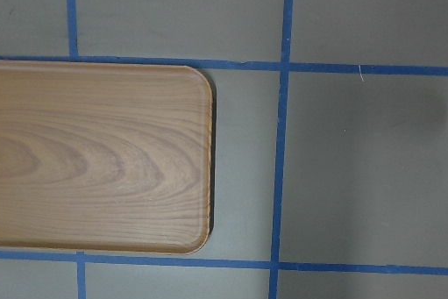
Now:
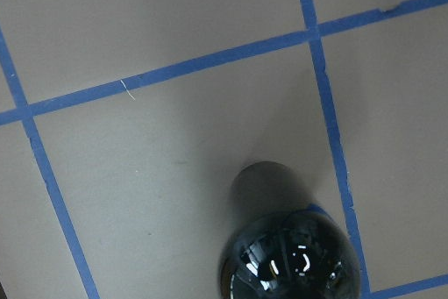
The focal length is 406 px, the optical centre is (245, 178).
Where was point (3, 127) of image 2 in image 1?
[266, 72]
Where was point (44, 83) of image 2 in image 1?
[306, 51]
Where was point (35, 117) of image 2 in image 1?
[290, 72]
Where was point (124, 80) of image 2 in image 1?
[361, 65]
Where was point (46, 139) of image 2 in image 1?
[292, 89]
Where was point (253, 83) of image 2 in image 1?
[446, 94]
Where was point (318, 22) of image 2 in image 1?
out of view
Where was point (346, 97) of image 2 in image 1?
out of view
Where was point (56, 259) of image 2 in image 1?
[262, 176]
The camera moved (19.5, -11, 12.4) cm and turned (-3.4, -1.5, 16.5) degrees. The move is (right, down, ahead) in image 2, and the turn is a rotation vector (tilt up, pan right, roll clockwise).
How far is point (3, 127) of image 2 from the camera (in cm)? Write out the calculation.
Match in image 1: (266, 72)
Lens distortion: small
Without the rotation = (266, 72) rotated by (3.4, 1.5, -16.5) degrees = (242, 43)
Parallax in x = 242 - 3 = 239 px
Pixels from centre = 242 - 245 = -3 px
Depth = (focal length * move right - pixels from centre * move ahead) / parallax = (406 * 19.5 - (-3) * 12.4) / 239 = (7917 - (-37.2)) / 239 = 7954.2 / 239 = 33.3 cm
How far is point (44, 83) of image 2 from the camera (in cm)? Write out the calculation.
Match in image 1: (306, 51)
Lens distortion: small
Without the rotation = (306, 51) rotated by (3.4, 1.5, -16.5) degrees = (275, 10)
Parallax in x = 275 - 44 = 231 px
Pixels from centre = 275 - 245 = 30 px
Depth = (focal length * move right - pixels from centre * move ahead) / parallax = (406 * 19.5 - 30 * 12.4) / 231 = (7917 - 372) / 231 = 7545 / 231 = 32.7 cm
